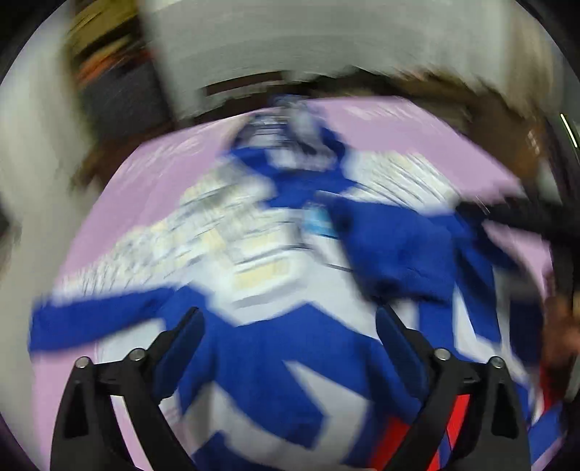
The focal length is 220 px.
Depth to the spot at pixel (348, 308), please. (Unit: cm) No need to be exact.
15 centimeters

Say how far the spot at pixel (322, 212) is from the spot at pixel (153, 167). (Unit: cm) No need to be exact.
38 centimeters

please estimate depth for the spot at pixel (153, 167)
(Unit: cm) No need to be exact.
38 centimeters

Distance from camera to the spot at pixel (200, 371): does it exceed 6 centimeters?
yes

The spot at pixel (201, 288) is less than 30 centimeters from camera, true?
yes

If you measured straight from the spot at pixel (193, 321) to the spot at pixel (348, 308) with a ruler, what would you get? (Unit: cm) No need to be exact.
11 centimeters

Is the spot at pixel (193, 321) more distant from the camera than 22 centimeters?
no

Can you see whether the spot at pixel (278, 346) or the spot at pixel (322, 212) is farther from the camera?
the spot at pixel (322, 212)

